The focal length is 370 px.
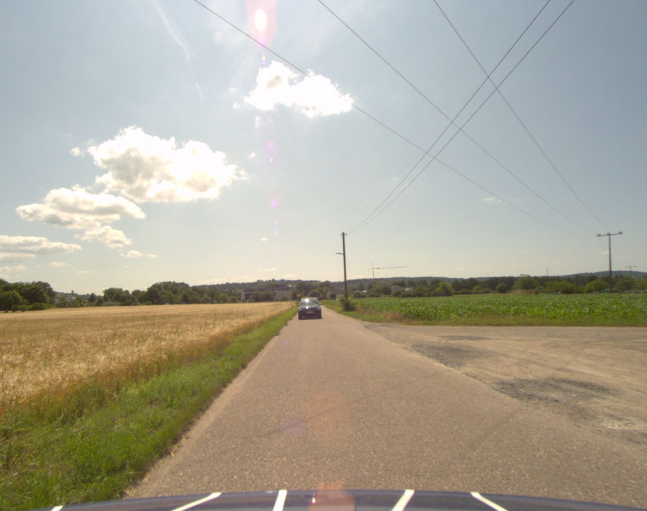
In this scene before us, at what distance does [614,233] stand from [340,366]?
94.3m

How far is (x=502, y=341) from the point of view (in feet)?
47.6

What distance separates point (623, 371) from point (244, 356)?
8.71 meters

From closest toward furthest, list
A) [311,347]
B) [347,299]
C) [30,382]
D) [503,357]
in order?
[30,382] → [503,357] → [311,347] → [347,299]

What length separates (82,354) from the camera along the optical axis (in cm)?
802

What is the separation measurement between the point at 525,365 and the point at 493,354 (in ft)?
5.06

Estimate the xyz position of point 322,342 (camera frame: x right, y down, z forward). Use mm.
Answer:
(-104, 3318, 14134)

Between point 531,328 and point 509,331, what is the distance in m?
1.69

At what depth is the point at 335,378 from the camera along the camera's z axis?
7.74m

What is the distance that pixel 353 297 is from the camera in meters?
39.5

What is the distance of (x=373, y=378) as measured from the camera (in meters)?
7.75

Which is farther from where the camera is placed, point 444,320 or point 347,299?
point 347,299

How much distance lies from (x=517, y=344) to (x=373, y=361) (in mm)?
6230

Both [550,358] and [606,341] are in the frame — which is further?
[606,341]

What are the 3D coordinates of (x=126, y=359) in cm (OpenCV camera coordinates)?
(-387, 201, 677)

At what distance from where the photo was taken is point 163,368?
7.49m

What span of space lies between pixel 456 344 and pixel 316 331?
7.25 m

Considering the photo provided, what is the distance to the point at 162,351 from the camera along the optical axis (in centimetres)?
852

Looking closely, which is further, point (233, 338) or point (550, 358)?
point (233, 338)

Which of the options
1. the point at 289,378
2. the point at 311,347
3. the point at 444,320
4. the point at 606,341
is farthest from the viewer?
the point at 444,320

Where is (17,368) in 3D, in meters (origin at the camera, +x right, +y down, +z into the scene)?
(-5.76, 2.07, 6.25)

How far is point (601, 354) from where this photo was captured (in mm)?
11253

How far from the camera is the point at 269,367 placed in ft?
29.5
